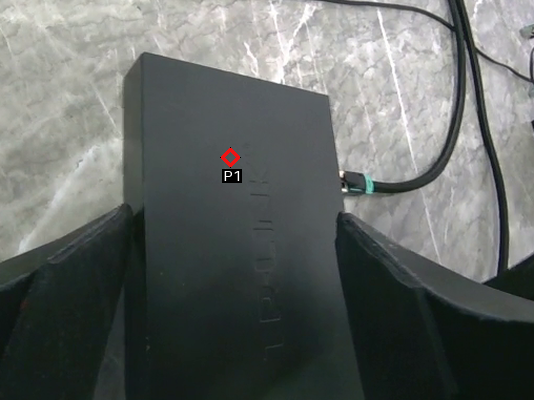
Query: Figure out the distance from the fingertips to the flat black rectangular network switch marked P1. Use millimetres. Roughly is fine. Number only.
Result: 29
